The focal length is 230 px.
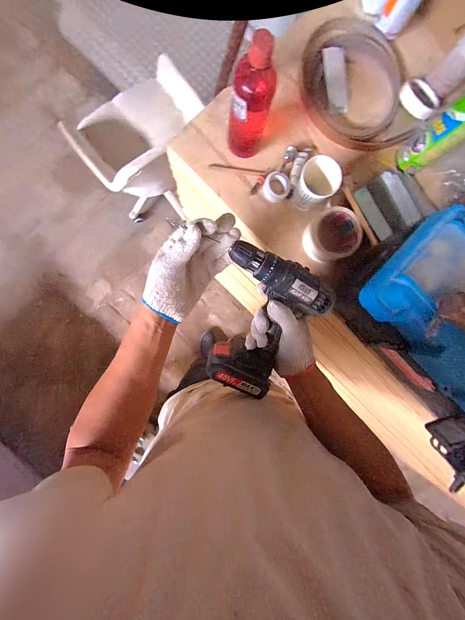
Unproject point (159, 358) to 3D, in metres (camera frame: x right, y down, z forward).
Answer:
(-0.118, 0.079, 0.370)

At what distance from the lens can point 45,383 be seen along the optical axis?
1478 millimetres

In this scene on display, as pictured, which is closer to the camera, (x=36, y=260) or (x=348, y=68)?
(x=348, y=68)

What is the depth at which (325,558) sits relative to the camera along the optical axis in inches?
6.75

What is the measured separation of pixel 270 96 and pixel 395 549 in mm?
570

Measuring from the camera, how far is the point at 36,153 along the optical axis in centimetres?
148.6

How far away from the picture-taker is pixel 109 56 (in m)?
1.44

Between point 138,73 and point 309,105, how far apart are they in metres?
1.57

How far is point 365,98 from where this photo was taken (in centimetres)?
49.4

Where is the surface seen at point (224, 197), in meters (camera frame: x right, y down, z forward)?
(-0.017, -0.237, 0.480)

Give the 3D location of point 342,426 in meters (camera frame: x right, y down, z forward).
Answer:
(0.175, 0.186, 0.362)

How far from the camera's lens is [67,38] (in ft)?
4.65

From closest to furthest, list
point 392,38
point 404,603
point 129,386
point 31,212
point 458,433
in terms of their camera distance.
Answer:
point 404,603 → point 129,386 → point 458,433 → point 392,38 → point 31,212

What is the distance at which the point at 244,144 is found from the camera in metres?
0.44

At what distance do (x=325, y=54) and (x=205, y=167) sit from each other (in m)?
0.34

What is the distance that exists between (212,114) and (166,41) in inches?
68.00

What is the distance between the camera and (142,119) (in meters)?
1.04

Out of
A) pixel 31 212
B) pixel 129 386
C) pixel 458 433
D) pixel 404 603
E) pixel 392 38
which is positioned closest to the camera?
pixel 404 603

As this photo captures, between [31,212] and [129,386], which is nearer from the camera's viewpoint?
[129,386]

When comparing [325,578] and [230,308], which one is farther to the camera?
[230,308]

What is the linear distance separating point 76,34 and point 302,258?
7.099 feet

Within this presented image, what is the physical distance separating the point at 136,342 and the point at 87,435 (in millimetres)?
143

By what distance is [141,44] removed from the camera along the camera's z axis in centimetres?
146.3
